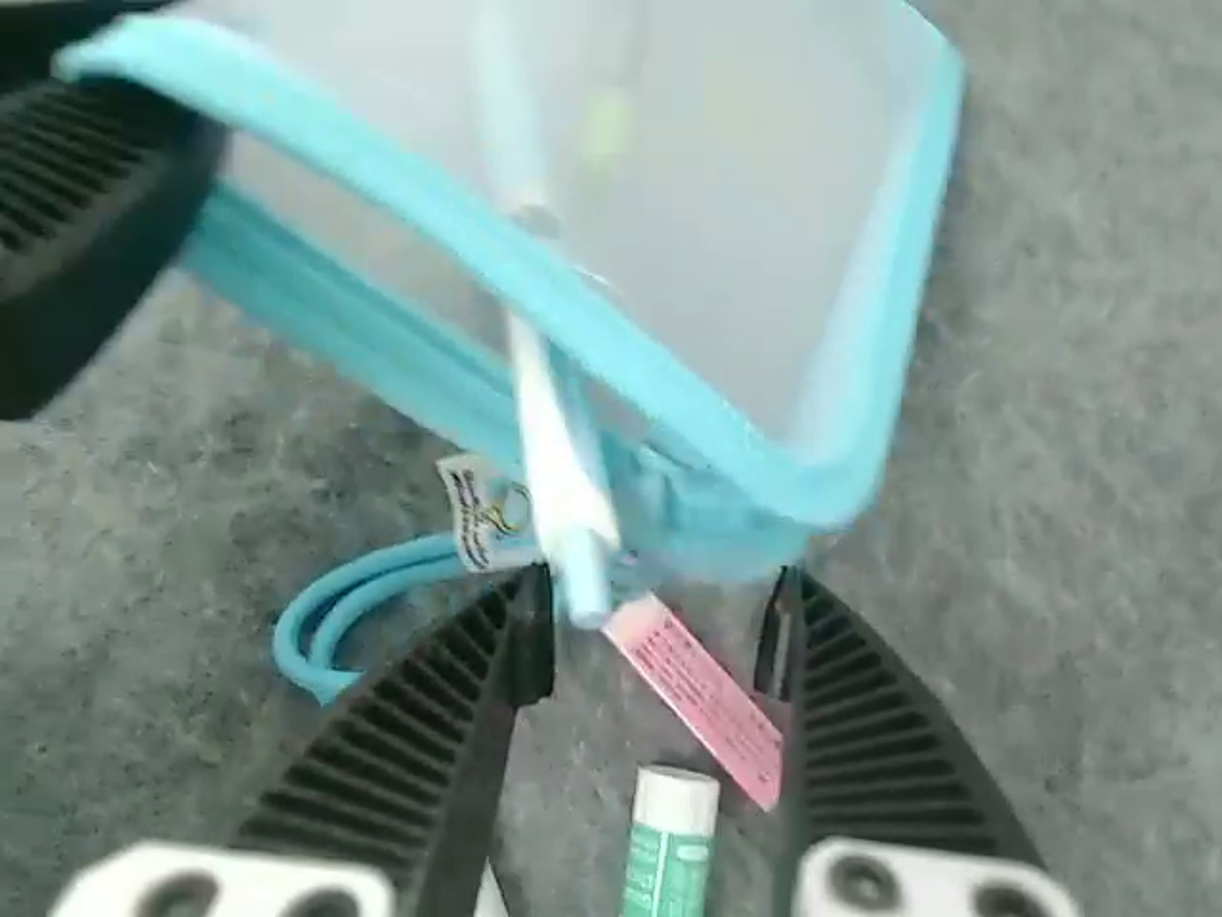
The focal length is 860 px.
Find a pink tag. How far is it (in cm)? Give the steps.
Location: (697, 698)
Endpoints: (682, 721), (731, 676)
Span in the image = sqrt((731 - 682)**2 + (721 - 676)**2) = 67 px
Physical span ~ 1.7 cm
Distance = focal length * physical span / span in the image = 860 * 1.7 / 67 = 21.8 cm
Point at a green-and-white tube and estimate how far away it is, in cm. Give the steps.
Location: (659, 841)
Endpoints: (630, 839), (713, 849)
Span in the image = sqrt((713 - 630)**2 + (849 - 839)**2) = 84 px
Physical span ~ 2.0 cm
Distance = focal length * physical span / span in the image = 860 * 2.0 / 84 = 20.5 cm
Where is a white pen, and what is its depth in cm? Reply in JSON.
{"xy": [556, 461], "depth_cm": 12.5}
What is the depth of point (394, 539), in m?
0.22
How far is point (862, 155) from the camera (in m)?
0.24
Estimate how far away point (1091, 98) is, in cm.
27.0
